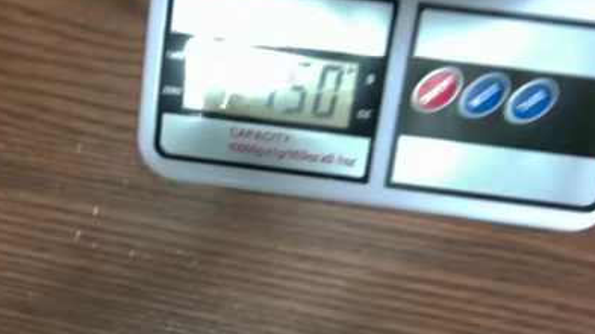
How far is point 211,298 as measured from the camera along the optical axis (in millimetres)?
167

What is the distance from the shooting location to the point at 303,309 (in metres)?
0.170

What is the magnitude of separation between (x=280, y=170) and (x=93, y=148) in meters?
0.066

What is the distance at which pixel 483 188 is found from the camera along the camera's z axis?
163mm

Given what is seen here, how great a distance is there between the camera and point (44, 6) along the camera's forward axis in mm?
163

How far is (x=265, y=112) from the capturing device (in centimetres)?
15.4

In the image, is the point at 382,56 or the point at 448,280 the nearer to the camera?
the point at 382,56

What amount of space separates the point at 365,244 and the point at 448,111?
0.051 m

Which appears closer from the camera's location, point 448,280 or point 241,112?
point 241,112

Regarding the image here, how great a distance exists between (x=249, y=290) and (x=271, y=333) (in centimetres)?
1.7

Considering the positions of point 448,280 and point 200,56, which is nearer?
point 200,56

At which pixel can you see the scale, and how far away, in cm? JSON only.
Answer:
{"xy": [529, 162], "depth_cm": 16.3}

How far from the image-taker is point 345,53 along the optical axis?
6.07 inches

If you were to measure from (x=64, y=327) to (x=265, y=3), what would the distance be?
12.8 cm

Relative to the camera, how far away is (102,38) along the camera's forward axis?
0.165 metres

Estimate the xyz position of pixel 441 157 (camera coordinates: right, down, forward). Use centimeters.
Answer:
(4.4, -0.2, 16.1)

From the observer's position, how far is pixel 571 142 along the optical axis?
16.4 cm

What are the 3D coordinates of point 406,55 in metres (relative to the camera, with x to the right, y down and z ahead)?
(0.032, -0.033, 0.156)
